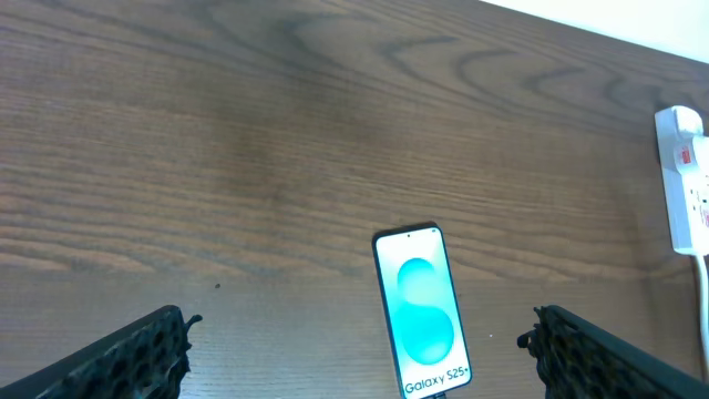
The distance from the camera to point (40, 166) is 28.5 cm.
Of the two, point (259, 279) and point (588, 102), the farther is point (588, 102).
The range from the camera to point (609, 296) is 43.2 cm.
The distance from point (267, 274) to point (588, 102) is 47.0 cm.
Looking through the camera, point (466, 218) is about 39.3 cm away.
